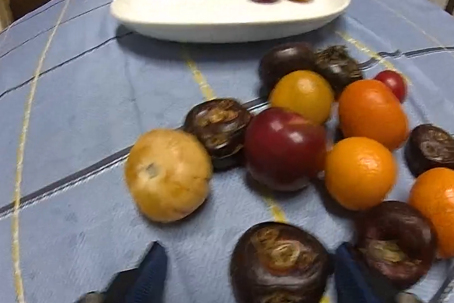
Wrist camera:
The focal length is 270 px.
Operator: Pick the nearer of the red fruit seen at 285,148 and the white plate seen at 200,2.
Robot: It's the red fruit.
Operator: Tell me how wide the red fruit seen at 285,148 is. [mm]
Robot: I'd say 38 mm.
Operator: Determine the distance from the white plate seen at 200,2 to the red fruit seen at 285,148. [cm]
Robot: It comes to 25.0 cm.
